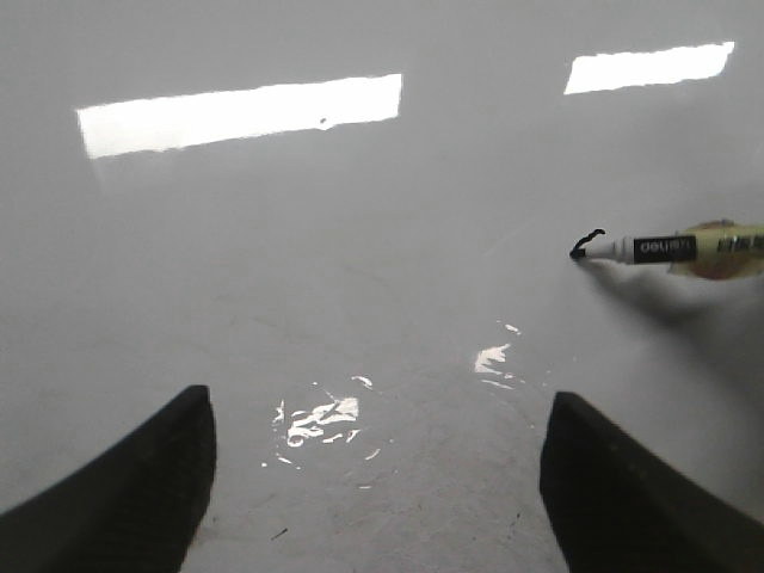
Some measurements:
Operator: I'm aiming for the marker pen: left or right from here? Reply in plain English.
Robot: The marker pen lies to the gripper's right.
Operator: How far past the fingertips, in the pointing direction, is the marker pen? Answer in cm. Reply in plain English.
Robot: Along where the gripper points, the separation between its tips and the marker pen is 14.6 cm.
